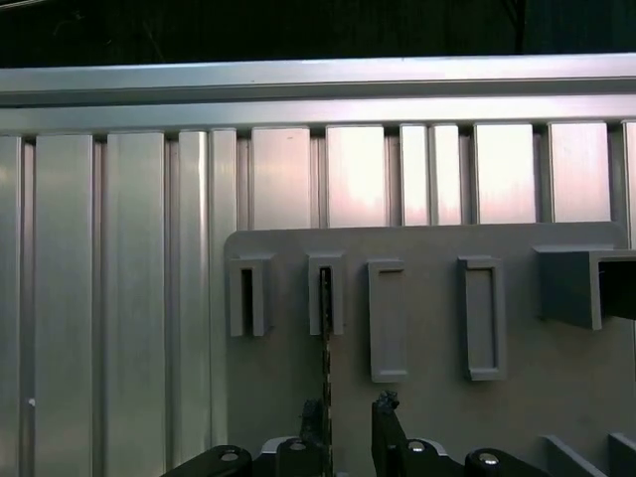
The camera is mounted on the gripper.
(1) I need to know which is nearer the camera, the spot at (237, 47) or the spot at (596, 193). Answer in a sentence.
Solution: Comparing how far the spot at (237, 47) and the spot at (596, 193) are from the camera, the nearer is the spot at (596, 193).
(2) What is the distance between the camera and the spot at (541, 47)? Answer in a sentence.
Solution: The camera sees the spot at (541, 47) at a depth of 102.4 cm.
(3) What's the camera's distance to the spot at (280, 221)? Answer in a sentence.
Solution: Relative to the camera, the spot at (280, 221) sits at a depth of 20.9 cm.
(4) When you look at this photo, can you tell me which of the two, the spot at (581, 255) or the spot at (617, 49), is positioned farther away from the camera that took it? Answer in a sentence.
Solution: Of the spot at (581, 255) and the spot at (617, 49), the more remote from the camera is the spot at (617, 49).
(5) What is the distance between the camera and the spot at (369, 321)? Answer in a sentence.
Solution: The spot at (369, 321) has a depth from the camera of 20.0 cm.
